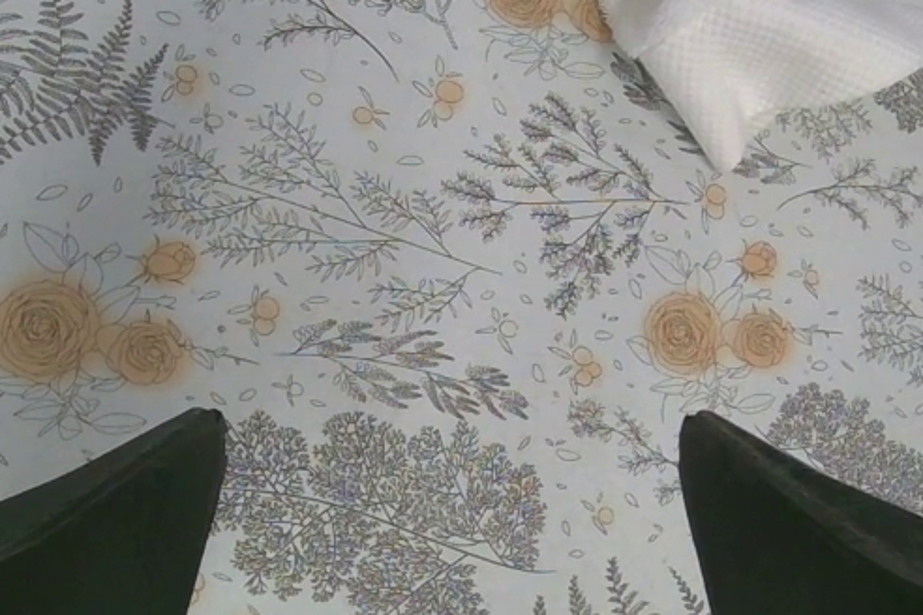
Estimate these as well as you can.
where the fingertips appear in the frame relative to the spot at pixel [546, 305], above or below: below
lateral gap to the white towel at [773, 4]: 0.13 m to the right
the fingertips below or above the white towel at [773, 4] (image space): below
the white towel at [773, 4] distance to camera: 0.34 m
